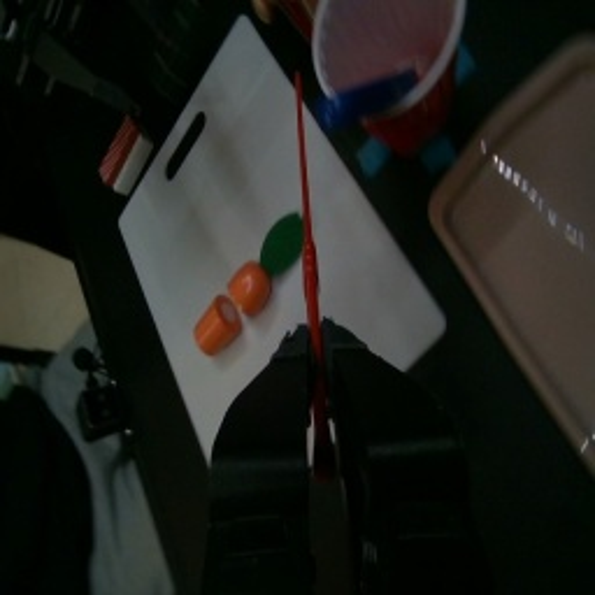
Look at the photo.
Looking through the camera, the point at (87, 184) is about 521 mm away.
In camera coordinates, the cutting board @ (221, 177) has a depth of 396 mm.
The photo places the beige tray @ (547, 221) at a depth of 255 mm.
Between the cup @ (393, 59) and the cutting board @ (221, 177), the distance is 199 mm.
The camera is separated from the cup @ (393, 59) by 284 mm.
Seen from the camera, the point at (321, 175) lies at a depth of 343 mm.
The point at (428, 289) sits 291 mm from the camera.
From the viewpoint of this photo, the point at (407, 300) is 297 mm away.
